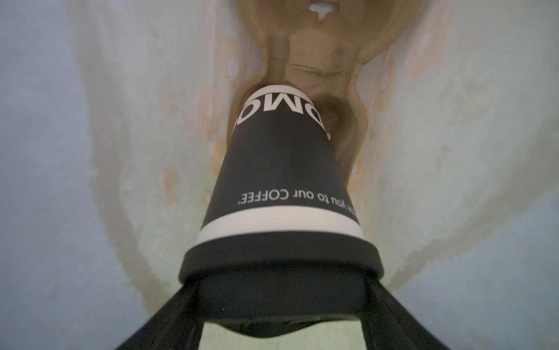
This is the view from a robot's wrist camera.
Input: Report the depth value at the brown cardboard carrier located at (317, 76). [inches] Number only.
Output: 6
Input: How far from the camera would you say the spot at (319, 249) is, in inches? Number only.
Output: 3
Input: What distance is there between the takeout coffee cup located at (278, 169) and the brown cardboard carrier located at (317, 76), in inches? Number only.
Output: 4
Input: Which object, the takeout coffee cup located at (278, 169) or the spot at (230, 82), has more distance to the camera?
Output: spot at (230, 82)
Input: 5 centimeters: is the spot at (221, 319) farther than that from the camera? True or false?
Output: true
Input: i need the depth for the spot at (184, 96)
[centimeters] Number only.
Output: 19
